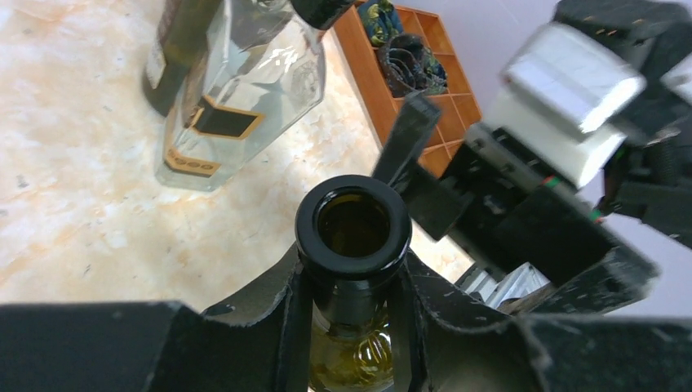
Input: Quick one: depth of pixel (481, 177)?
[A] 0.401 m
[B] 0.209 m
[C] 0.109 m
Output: [B] 0.209 m
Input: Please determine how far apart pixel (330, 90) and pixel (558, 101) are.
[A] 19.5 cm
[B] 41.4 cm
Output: [B] 41.4 cm
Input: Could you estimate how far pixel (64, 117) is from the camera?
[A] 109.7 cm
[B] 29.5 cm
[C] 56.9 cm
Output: [B] 29.5 cm
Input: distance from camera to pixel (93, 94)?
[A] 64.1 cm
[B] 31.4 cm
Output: [B] 31.4 cm
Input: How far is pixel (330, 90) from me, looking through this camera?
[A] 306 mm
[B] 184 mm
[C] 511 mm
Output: [C] 511 mm
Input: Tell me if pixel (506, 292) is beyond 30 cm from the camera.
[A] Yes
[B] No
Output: [A] Yes
